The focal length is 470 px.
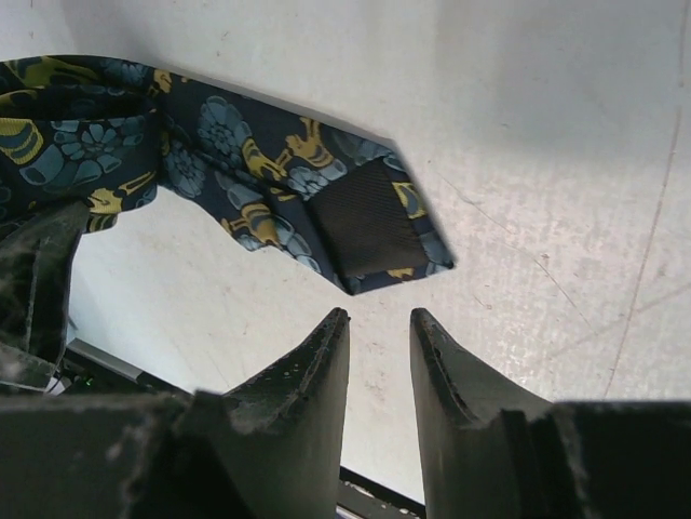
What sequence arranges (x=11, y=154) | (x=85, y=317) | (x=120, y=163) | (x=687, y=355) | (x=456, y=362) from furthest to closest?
(x=85, y=317), (x=120, y=163), (x=11, y=154), (x=687, y=355), (x=456, y=362)

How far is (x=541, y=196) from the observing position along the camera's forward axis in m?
0.162

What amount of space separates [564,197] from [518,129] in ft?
0.095

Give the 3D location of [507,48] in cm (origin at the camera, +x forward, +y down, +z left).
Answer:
(14.3, -6.7, -5.1)

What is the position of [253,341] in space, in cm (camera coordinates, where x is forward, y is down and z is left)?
(31.9, 5.5, 6.2)

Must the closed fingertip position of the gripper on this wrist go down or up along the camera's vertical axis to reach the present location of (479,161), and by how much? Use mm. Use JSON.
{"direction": "up", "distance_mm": 54}

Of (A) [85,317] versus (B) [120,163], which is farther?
(A) [85,317]

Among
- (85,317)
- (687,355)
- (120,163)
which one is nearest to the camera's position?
(687,355)

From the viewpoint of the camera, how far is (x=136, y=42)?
0.226m

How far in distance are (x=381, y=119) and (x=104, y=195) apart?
137 millimetres

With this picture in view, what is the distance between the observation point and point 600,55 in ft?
0.428

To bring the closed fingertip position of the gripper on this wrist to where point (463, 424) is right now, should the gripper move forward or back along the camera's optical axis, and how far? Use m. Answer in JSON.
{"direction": "back", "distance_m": 0.091}

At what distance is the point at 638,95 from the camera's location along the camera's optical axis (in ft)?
0.428

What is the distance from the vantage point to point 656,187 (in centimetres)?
14.0

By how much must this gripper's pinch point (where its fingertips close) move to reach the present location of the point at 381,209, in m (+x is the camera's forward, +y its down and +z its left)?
(0.049, -0.039, -0.005)

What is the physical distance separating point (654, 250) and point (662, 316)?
0.092 ft

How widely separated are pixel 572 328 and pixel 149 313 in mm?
313

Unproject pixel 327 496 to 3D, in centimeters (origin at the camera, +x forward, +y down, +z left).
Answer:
(9.6, 4.9, 0.4)

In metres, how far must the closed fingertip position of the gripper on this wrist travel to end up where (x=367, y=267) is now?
0.073

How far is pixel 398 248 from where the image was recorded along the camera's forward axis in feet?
0.671

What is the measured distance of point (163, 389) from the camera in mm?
451

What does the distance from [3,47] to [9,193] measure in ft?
0.490

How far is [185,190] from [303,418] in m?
0.205

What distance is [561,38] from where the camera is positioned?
13.3cm

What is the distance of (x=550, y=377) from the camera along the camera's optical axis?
0.204 metres

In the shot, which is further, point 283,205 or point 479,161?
point 283,205

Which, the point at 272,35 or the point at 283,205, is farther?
the point at 283,205
